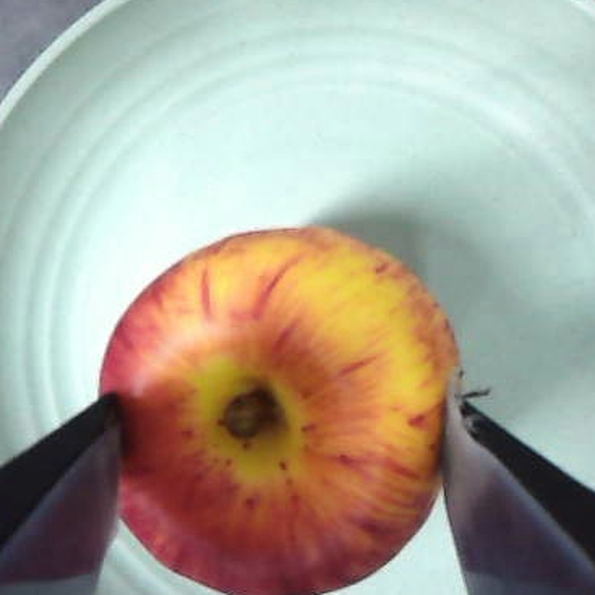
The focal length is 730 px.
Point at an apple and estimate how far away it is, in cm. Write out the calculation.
Pixel: (281, 372)
Endpoints: (256, 233), (317, 592)
Span in the image = √((317 − 256)² + (592 − 233)²) = 364 px
Physical span ≈ 6.1 cm
Depth = focal length × physical span / span in the image = 730 × 6.1 / 364 = 12.2 cm
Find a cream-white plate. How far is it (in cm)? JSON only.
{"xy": [404, 88], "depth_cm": 18.0}
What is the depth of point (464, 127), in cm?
17.8
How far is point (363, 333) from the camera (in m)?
0.121
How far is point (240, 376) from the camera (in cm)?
12.2
